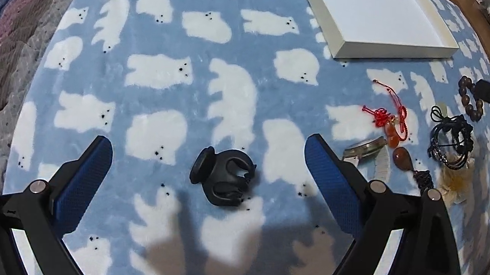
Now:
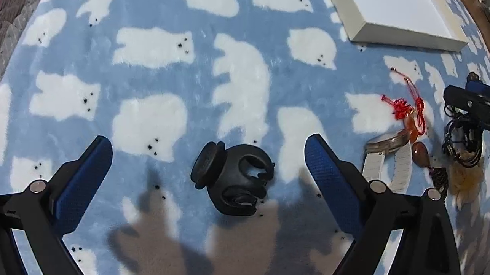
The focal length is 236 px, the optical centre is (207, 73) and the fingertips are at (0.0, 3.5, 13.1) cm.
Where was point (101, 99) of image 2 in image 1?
[116, 115]
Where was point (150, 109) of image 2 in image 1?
[157, 122]
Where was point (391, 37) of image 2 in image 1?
[374, 52]
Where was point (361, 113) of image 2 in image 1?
[341, 123]
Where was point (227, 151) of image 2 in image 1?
[217, 155]
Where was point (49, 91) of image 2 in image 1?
[71, 108]
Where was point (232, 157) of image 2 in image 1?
[221, 159]
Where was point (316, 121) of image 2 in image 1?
[298, 131]
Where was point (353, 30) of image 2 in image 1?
[335, 48]
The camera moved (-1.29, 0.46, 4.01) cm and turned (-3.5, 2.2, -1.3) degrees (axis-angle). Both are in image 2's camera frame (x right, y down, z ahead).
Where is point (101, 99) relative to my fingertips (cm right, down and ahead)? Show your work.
Same point in image 1: (116, 115)
Lens distortion: small
With the camera's turn undone = (116, 115) rotated by (3.5, -2.2, 1.3) degrees = (106, 99)
Disparity in x = 106 − 101 = 5 px, too small to triangulate
Estimated depth ≈ 17.7 cm
Right of the camera ≈ -8.6 cm
Down from the camera ≈ 2.1 cm
Offset = (right, down, depth) − fingertips = (-8.6, 2.1, 17.7) − (0.0, 3.5, 13.1) = (-8.6, -1.4, 4.6) cm
Would the fingertips close on that exact spot? no
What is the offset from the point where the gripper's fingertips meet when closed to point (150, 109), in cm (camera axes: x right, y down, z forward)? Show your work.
Same point in image 1: (157, 122)
Lens distortion: small
With the camera's turn undone = (157, 122) rotated by (3.5, -2.2, 1.3) degrees = (147, 106)
Disparity in x = 147 − 150 = -3 px, too small to triangulate
Estimated depth ≈ 17.7 cm
Right of the camera ≈ -4.4 cm
Down from the camera ≈ 2.8 cm
Offset = (right, down, depth) − fingertips = (-4.4, 2.8, 17.7) − (0.0, 3.5, 13.1) = (-4.4, -0.7, 4.6) cm
Would the fingertips close on that exact spot? no
